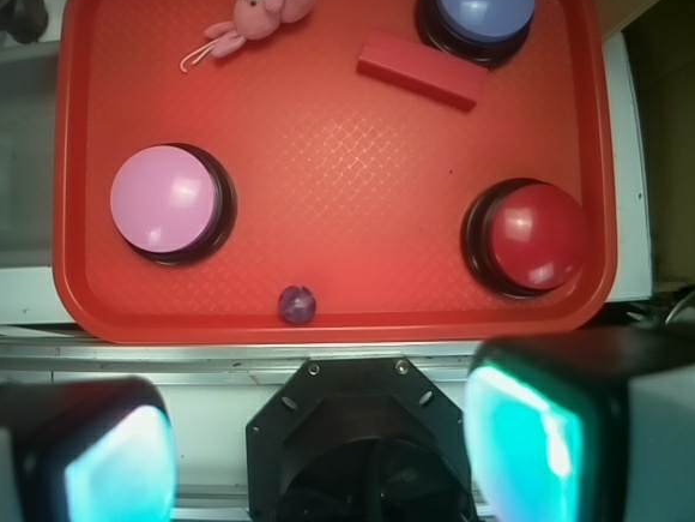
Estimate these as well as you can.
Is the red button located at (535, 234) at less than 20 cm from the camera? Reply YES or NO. NO
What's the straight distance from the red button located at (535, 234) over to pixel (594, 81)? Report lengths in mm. 134 mm
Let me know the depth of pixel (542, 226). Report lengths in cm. 26.0 cm
